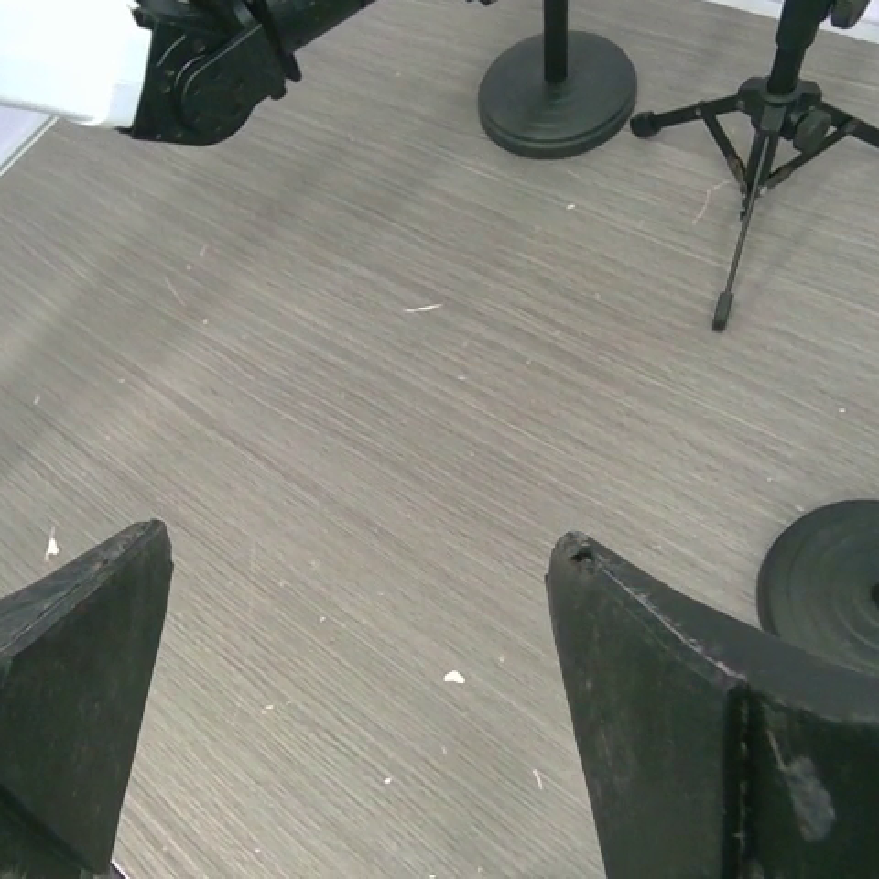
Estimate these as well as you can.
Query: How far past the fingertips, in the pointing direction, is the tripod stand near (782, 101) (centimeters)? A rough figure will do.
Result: About 33 cm.
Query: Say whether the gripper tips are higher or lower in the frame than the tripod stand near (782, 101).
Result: Lower.
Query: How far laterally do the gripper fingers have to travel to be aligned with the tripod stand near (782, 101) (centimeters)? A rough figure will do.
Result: 22 cm to the right.
